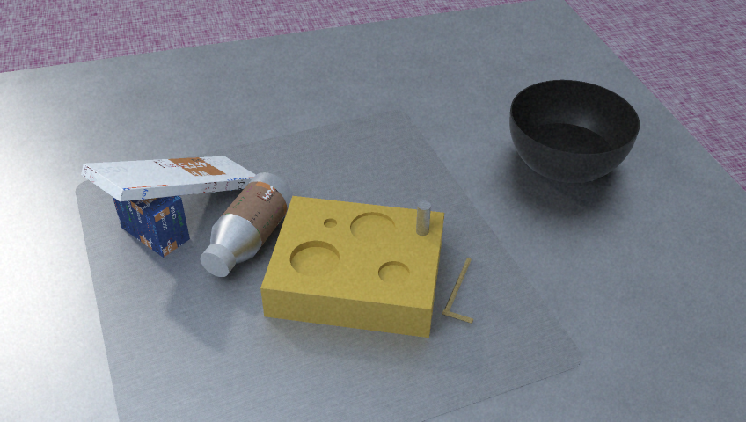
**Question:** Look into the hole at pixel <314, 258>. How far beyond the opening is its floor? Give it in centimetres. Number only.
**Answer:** 0.8

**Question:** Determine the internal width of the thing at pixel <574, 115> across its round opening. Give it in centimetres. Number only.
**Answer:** 13.5

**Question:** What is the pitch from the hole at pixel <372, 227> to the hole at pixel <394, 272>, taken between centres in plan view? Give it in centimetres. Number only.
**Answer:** 6.1

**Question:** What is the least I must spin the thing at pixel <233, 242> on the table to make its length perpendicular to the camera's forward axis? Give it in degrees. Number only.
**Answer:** 67

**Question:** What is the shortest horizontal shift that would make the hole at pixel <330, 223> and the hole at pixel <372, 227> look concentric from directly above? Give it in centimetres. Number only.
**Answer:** 4.1

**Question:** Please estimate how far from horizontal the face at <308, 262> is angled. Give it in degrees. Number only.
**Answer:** 0

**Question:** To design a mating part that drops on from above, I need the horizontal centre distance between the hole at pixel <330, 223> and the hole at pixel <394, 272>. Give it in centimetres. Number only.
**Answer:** 8.7

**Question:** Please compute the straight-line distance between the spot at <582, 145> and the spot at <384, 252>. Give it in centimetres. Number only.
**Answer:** 31.0

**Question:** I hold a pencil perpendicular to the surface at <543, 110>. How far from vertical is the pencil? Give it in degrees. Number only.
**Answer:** 66

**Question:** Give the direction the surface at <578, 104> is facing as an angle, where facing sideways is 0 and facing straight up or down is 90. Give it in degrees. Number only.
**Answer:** 18

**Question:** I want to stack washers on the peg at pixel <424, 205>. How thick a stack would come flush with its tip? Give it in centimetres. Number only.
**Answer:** 3.3

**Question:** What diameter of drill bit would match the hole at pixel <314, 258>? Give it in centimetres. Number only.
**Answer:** 4.5

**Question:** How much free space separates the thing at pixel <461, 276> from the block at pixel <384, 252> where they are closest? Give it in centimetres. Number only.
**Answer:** 0.9

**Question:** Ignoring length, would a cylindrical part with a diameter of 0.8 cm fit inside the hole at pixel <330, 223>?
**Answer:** Yes

